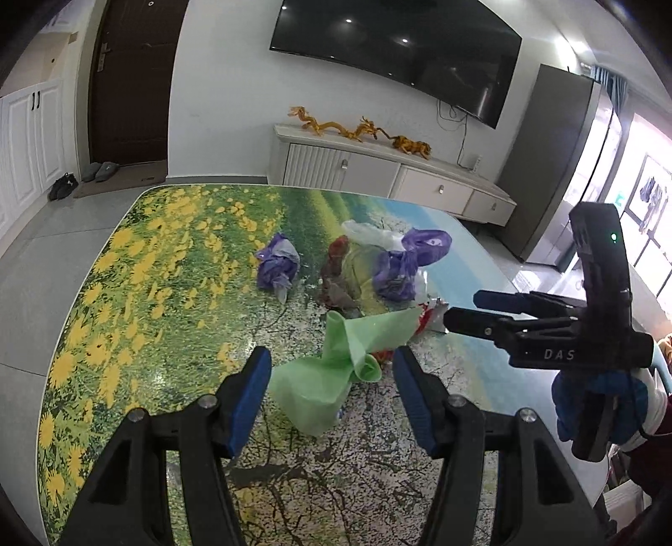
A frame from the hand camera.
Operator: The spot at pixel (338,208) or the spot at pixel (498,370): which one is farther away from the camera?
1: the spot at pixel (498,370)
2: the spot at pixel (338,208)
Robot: 2: the spot at pixel (338,208)
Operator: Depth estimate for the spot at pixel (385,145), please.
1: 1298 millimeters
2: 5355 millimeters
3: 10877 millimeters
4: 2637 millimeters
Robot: 1: 1298 millimeters
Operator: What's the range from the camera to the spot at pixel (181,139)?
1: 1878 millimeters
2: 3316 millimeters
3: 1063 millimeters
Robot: 3: 1063 millimeters
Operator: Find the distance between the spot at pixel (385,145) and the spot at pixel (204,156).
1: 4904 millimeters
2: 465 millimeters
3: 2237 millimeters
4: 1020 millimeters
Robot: 4: 1020 millimeters
